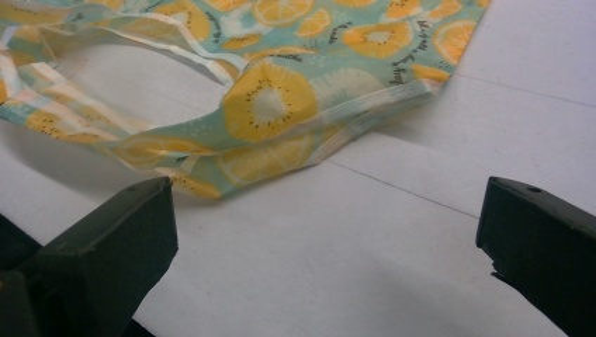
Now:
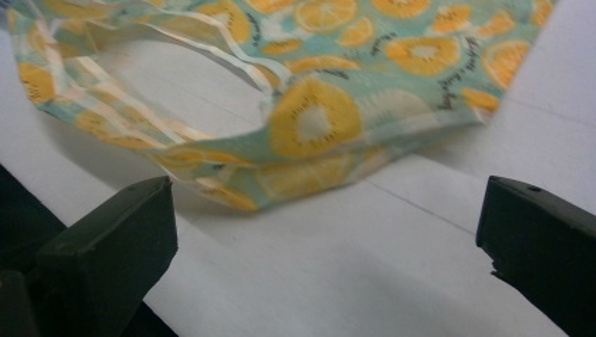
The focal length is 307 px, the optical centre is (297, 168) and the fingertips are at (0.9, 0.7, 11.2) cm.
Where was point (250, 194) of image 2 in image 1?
[214, 182]
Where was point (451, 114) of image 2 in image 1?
[403, 88]
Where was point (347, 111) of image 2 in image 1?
[303, 92]
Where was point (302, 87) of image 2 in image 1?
[256, 71]
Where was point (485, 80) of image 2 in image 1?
[437, 59]
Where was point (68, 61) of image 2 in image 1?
[22, 67]
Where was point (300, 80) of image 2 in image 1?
[253, 65]
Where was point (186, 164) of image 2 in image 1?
[149, 160]
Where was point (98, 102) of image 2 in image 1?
[52, 102]
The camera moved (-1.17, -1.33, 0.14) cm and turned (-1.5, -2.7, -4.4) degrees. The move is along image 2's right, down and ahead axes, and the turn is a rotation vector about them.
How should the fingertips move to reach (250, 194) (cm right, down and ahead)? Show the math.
Match in image 1: (214, 182)
Lens distortion: small
Without the rotation = (214, 182) rotated by (1.5, 2.7, 4.4) degrees = (229, 168)
Disparity in y = 168 - 194 = -26 px
Pixels from centre = 168 - 168 = 0 px
Depth = (focal length * move down - pixels from centre * move ahead) / disparity = (307 * (-1.33) - 0 * 0.14) / (-26) = (-408.31 - 0) / (-26) = -408.31 / (-26) = 15.7 cm
Right of the camera = (x - centre x) * depth / focal length = (250 - 297) * 15.7 / 307 = -2.4 cm
Down from the camera = (y - centre y) * depth / focal length = (194 - 168) * 15.7 / 307 = 1.3 cm
From the fingertips = (right, down, depth) - fingertips = (-2.4, 1.3, 15.7) - (0.9, 0.7, 11.2) = (-3.3, 0.6, 4.5) cm
Between the fingers? no
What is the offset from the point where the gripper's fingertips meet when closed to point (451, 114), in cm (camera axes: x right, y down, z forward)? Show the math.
Match in image 1: (403, 88)
Lens distortion: small
Without the rotation = (403, 88) rotated by (1.5, 2.7, 4.4) degrees = (427, 87)
Disparity in y = 87 - 114 = -27 px
Pixels from centre = 87 - 168 = -81 px
Depth = (focal length * move down - pixels from centre * move ahead) / disparity = (307 * (-1.33) - (-81) * 0.14) / (-27) = (-408.31 - (-11.34)) / (-27) = -396.97 / (-27) = 14.7 cm
Right of the camera = (x - centre x) * depth / focal length = (451 - 297) * 14.7 / 307 = 7.4 cm
Down from the camera = (y - centre y) * depth / focal length = (114 - 168) * 14.7 / 307 = -2.6 cm
From the fingertips = (right, down, depth) - fingertips = (7.4, -2.6, 14.7) - (0.9, 0.7, 11.2) = (6.5, -3.3, 3.5) cm
Between the fingers? no
